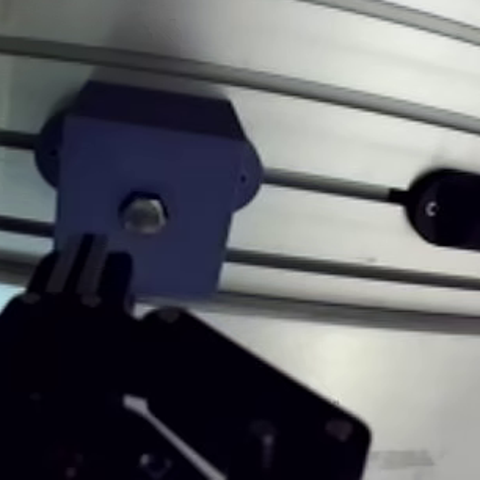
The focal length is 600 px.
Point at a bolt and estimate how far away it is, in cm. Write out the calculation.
Pixel: (145, 217)
Opposite edges: (121, 214), (165, 214)
Size in the image = 165 − 121 = 44 px
True size ≈ 1.8 cm
Distance from the camera = focal length × true size / size in the image = 600 × 1.8 / 44 = 24.5 cm
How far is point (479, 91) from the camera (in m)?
0.31
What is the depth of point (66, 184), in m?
0.24
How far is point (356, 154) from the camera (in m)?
0.32
